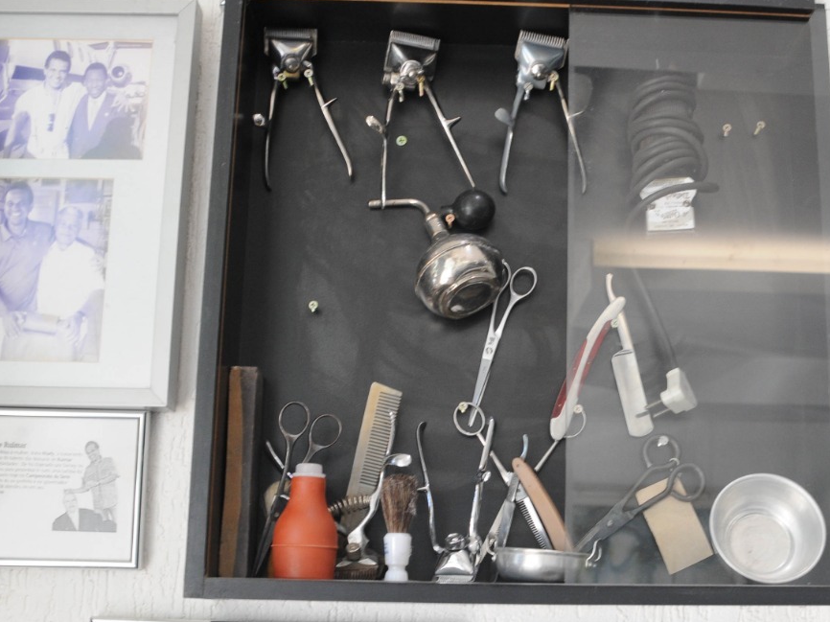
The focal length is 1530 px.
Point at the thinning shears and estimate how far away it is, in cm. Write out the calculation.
Pixel: (497, 334)
Endpoints: (462, 430), (524, 265)
Span in the image = sqrt((524 - 462)^2 + (430 - 265)^2) = 176 px
Actual span: about 15.9 cm
Depth = focal length * actual span / span in the image = 1530 * 15.9 / 176 = 138.2 cm
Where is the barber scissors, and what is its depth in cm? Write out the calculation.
Pixel: (286, 468)
Endpoints: (253, 575), (310, 410)
Span in the image = sqrt((310 - 253)^2 + (575 - 410)^2) = 175 px
Actual span: about 14.9 cm
Depth = focal length * actual span / span in the image = 1530 * 14.9 / 175 = 130.3 cm
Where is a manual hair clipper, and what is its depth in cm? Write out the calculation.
Pixel: (411, 77)
Endpoints: (386, 203), (409, 34)
Span in the image = sqrt((409 - 386)^2 + (203 - 34)^2) = 171 px
Actual span: about 15.5 cm
Depth = focal length * actual span / span in the image = 1530 * 15.5 / 171 = 138.7 cm
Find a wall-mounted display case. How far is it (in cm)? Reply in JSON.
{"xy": [662, 260], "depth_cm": 129.8}
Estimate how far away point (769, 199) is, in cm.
132.0
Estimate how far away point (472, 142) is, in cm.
142.1
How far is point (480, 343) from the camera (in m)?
1.382
